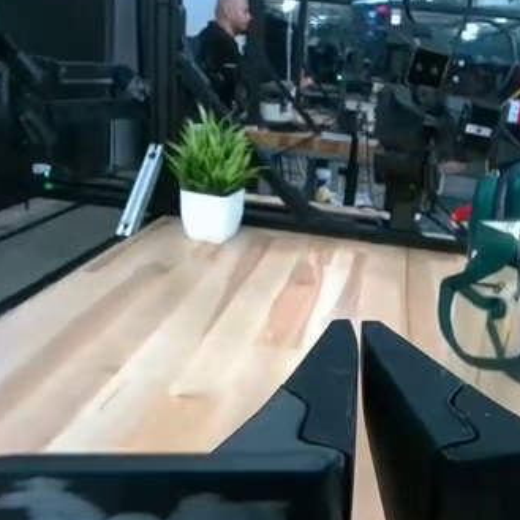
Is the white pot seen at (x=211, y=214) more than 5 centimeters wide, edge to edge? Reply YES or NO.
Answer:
YES
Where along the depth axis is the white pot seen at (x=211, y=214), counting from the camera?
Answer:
Looking through the camera, the white pot seen at (x=211, y=214) is about 67.4 centimeters away.
